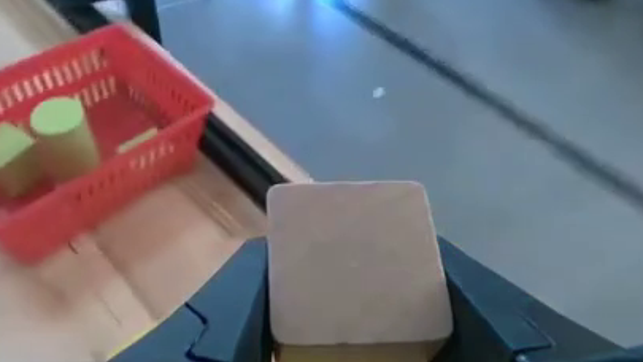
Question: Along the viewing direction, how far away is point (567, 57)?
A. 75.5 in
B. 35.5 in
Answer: A

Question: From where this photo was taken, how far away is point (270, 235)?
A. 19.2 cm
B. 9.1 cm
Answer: B

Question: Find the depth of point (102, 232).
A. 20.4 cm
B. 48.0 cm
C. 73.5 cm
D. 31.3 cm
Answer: D

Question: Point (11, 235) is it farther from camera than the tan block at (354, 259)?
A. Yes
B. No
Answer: A

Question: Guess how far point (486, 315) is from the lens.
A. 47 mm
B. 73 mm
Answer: B

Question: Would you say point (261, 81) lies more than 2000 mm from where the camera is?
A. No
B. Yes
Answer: A

